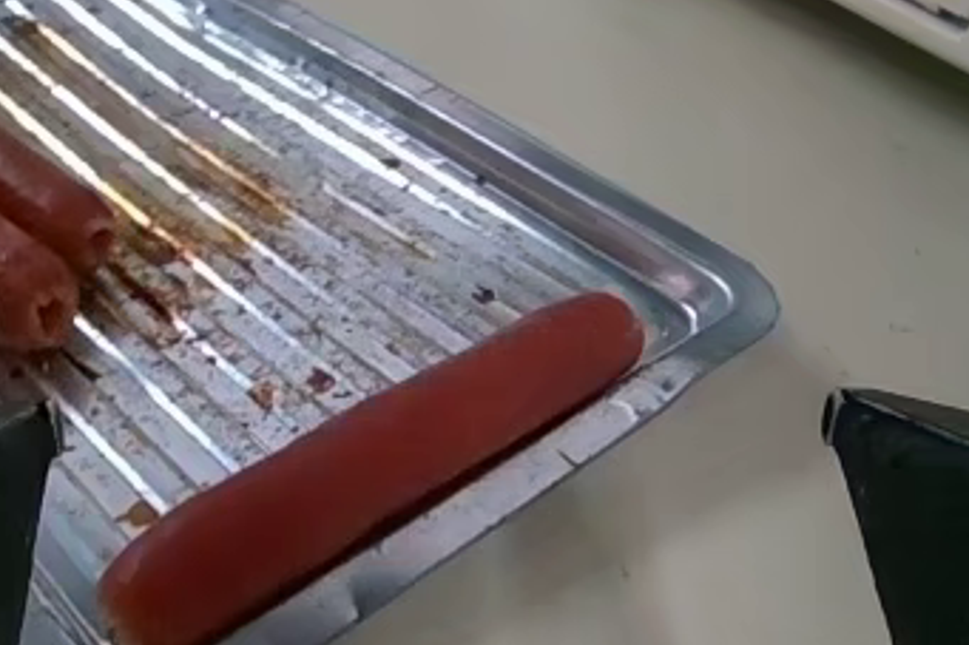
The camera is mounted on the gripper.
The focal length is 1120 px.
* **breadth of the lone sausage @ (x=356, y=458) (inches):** 0.7
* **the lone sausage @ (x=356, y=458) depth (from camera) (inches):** 5.7
